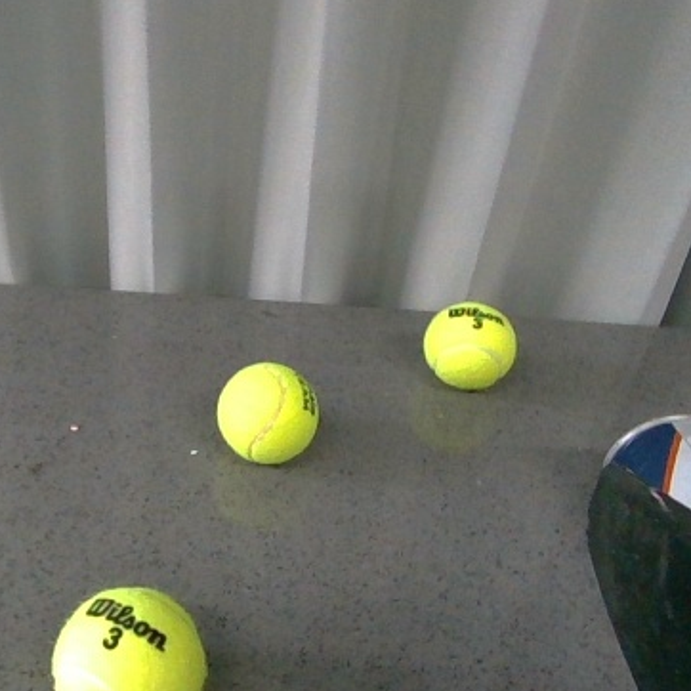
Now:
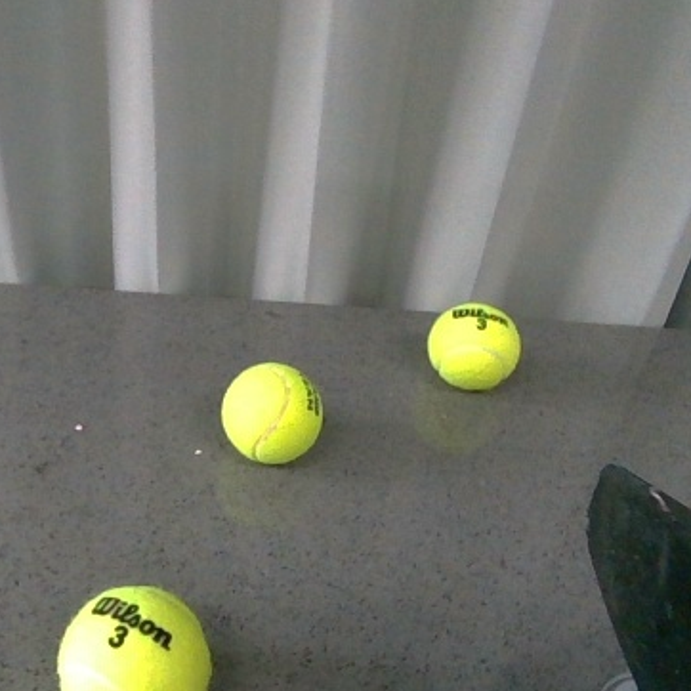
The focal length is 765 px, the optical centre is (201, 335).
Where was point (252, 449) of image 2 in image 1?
[248, 449]
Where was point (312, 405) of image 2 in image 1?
[308, 405]
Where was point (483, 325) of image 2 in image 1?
[479, 324]
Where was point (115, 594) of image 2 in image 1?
[110, 595]
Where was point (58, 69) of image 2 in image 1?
[53, 69]
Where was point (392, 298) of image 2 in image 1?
[388, 297]
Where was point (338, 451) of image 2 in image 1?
[335, 451]
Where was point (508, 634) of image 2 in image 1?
[504, 634]
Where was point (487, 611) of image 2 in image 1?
[483, 611]
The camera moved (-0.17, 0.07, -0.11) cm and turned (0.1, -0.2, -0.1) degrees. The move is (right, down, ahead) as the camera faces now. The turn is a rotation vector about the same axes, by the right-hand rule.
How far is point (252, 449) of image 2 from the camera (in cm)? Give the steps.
In image 1: (248, 449)
Lens distortion: small
Without the rotation = (248, 449) rotated by (-0.1, 0.2, 0.1) degrees = (250, 450)
Disparity in x = 250 − 252 = -2 px, too small to triangulate
Depth by eye ≈ 49.1 cm
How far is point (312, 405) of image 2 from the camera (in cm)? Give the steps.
In image 1: (308, 405)
Lens distortion: small
Without the rotation = (308, 405) rotated by (-0.1, 0.2, 0.1) degrees = (311, 407)
Disparity in y = 407 − 405 = 2 px, too small to triangulate
Depth by eye ≈ 49.4 cm
